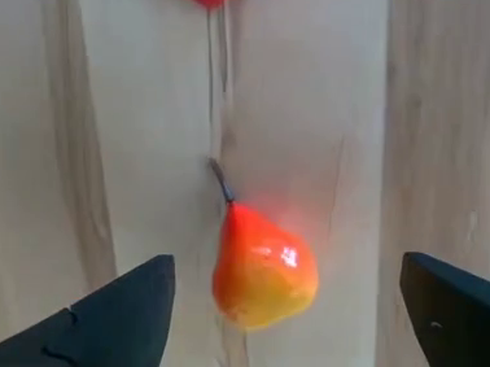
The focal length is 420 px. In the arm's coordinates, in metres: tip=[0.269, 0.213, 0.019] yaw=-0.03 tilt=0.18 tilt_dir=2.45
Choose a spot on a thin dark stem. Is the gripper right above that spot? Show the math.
Thin dark stem: pixel (222, 182)
Going straight down, the gripper lands at: (296, 262)
Error right in the image ≈ -0.023 m
Error up in the image ≈ 0.016 m
Image right, in the arm's axes = (cos(yaw), sin(yaw)) = (cos(-0.03), sin(-0.03)) = (1.000, -0.030)
Image up, in the arm's axes = (-sin(yaw), cos(yaw)) = (0.030, 1.000)
Move = error right × image right + error up × image up = -0.023 × (1.000, -0.030) + 0.016 × (0.030, 1.000) = (-0.023, 0.017) m
Target = tip + move = (0.269, 0.213) + (-0.023, 0.017) = (0.246, 0.230) m
Distance to move = √((-0.023)² + 0.017²) = 0.029 m
Lined up (within 0.02 m)? 0.029 ≥ 0.02, so no
